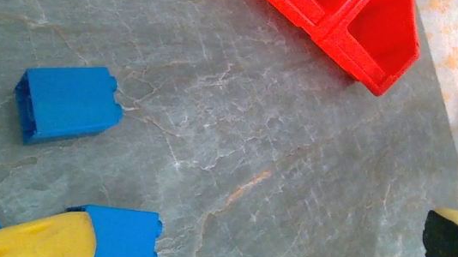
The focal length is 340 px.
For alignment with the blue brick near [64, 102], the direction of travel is left.
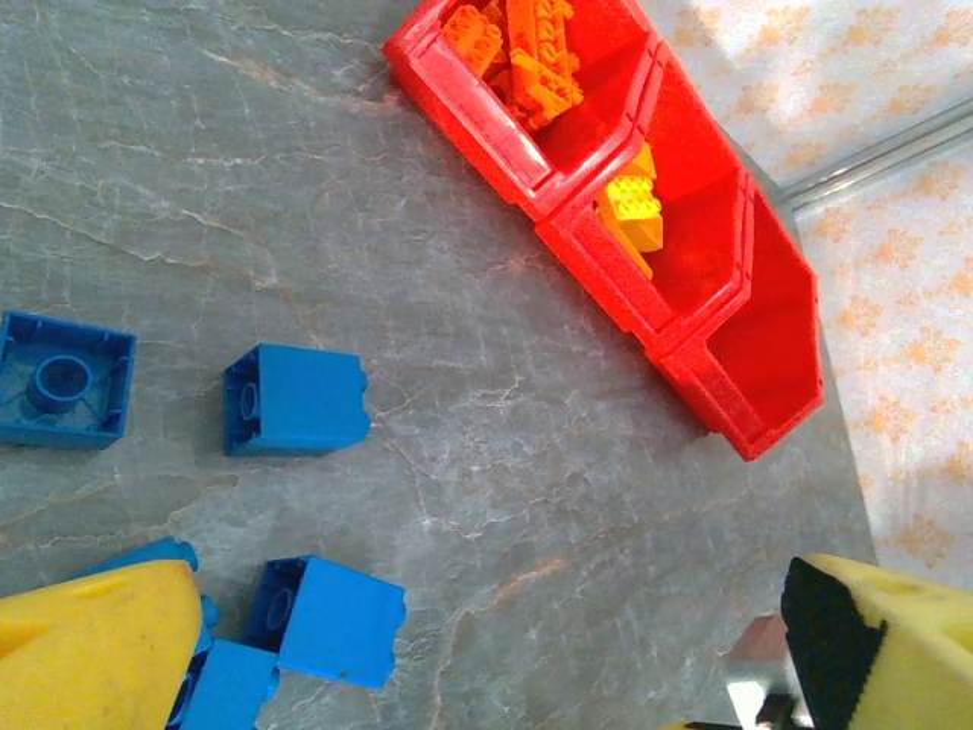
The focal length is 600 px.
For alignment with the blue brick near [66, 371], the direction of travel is left.
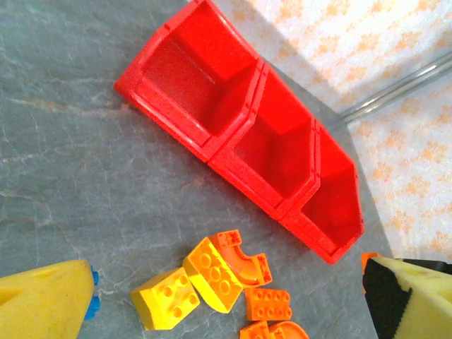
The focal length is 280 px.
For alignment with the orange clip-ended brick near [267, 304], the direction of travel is right.
